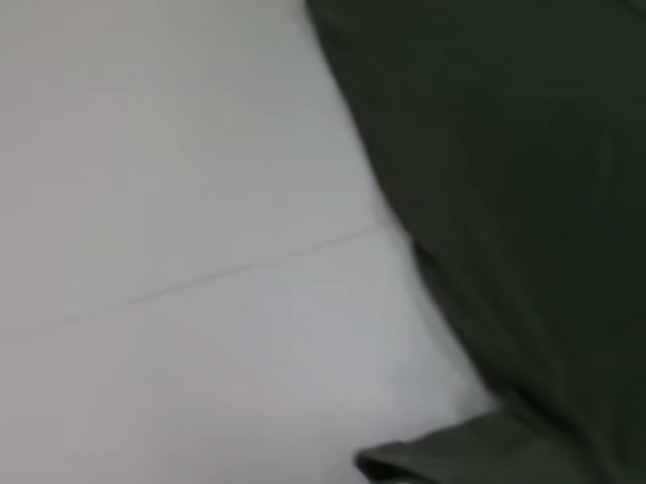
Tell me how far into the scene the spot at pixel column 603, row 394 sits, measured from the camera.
29.7 centimeters
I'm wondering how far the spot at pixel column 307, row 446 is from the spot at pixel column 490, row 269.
14.2 centimeters
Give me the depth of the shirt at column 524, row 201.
38.0 centimeters
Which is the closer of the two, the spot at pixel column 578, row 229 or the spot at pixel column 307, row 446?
the spot at pixel column 307, row 446
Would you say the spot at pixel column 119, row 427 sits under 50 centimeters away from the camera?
yes
